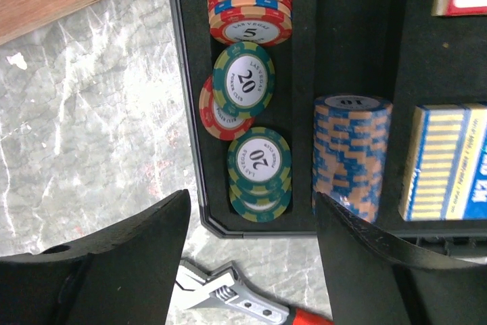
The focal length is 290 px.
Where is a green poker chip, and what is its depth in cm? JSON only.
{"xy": [243, 71], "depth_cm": 15.1}
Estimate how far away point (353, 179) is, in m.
0.15
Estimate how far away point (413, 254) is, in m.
0.07
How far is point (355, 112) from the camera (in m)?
0.14
